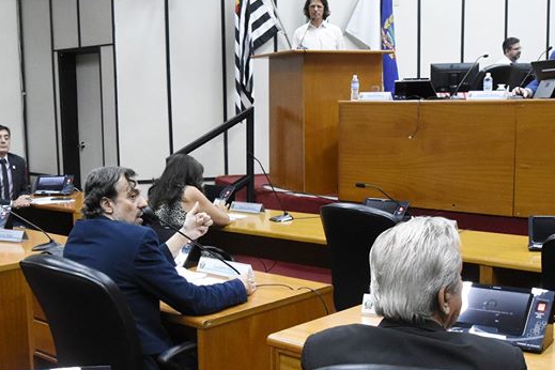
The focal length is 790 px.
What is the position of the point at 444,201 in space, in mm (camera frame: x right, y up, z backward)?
(1037, -104, -4938)

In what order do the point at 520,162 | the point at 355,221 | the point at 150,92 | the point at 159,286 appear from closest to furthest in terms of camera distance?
the point at 159,286 → the point at 355,221 → the point at 520,162 → the point at 150,92

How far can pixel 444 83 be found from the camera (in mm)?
6264

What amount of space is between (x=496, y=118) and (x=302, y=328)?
8.74 ft

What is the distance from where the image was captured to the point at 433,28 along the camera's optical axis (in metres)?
9.57

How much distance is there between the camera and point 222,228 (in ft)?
15.2

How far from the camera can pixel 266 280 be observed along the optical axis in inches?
129

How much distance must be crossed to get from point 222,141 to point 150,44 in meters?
1.27

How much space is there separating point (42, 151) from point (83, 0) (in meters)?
1.96

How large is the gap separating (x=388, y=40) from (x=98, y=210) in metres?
6.61

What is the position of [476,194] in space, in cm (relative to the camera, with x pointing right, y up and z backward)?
(120, -6, -479)

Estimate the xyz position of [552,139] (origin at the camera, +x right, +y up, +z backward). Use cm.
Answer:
(153, 25, -445)

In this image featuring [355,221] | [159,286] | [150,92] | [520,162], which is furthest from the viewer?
[150,92]

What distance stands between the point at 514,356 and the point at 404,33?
8209mm

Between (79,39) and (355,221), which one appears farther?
(79,39)

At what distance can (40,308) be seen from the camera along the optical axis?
3.30 m

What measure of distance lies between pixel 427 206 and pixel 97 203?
2.63 meters

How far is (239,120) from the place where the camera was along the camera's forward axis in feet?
22.3

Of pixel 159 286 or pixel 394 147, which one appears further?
pixel 394 147

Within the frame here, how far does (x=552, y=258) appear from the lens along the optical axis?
2911mm

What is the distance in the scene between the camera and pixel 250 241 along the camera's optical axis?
486 centimetres

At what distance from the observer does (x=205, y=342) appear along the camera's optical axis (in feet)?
8.90

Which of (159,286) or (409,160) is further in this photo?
(409,160)
